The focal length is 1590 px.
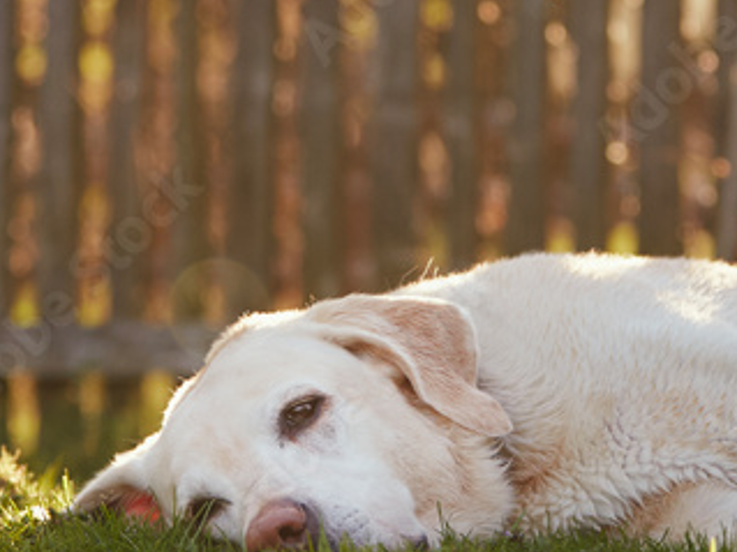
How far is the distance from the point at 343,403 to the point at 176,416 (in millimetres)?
363

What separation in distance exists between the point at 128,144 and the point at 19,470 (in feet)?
5.35

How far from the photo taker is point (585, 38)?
15.6ft

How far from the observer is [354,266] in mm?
5149

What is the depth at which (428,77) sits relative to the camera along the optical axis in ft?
16.9

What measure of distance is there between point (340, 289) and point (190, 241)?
51cm

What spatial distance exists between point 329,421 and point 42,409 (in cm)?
276

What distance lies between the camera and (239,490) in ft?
9.02

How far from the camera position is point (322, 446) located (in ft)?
9.13

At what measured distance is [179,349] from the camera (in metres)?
5.12

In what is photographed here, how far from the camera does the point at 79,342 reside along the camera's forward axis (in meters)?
5.26

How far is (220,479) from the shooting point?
9.14ft

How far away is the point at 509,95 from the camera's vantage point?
5045mm

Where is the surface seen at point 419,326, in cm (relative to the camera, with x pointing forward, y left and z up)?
(302, -10, -10)

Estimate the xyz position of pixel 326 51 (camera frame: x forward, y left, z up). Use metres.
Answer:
(5.09, 0.13, 0.71)

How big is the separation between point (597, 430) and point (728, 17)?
207cm

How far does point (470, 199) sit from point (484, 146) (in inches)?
9.9

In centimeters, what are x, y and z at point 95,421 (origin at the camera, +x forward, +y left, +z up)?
(526, 86, -47)
